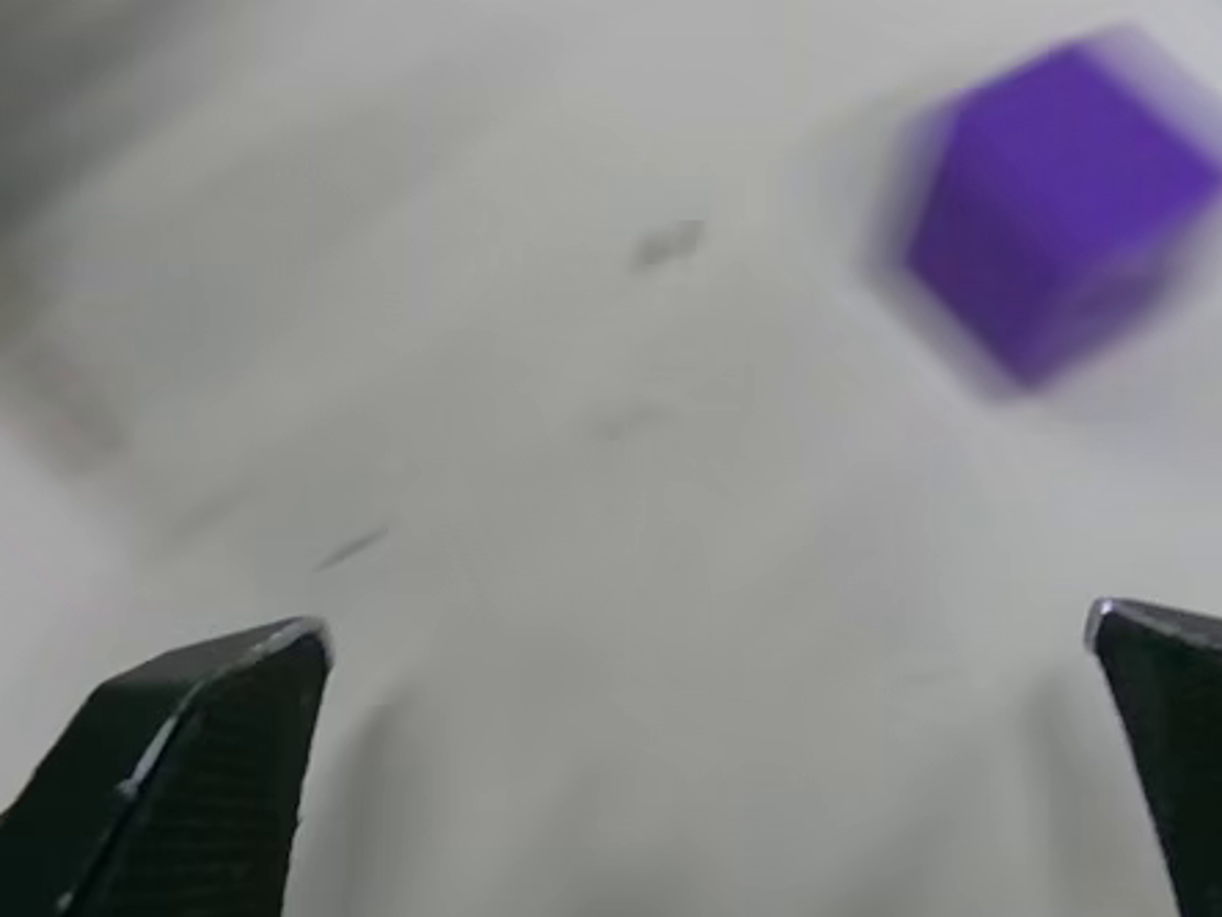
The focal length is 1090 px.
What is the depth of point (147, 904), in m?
0.065
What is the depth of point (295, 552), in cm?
13.7
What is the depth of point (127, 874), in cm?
6.3
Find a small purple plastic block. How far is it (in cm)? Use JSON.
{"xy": [1077, 180], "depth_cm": 12.7}
